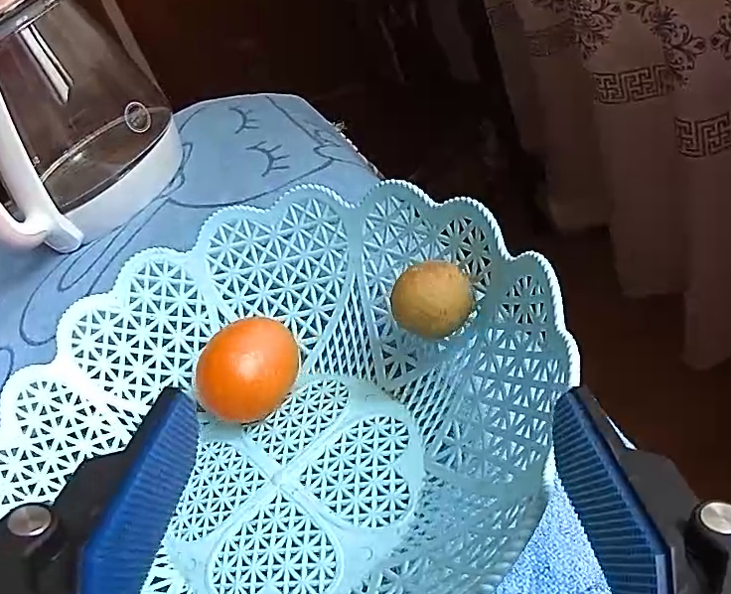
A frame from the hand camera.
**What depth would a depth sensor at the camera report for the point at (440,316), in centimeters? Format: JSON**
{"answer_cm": 20.3}

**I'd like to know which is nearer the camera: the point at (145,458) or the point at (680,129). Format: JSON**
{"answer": "point at (145,458)"}

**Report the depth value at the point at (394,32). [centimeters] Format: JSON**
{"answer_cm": 118.7}

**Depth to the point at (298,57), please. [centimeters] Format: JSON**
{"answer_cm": 193.2}

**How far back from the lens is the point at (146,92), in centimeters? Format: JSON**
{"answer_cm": 43.2}

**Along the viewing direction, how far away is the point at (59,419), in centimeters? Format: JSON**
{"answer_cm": 23.2}

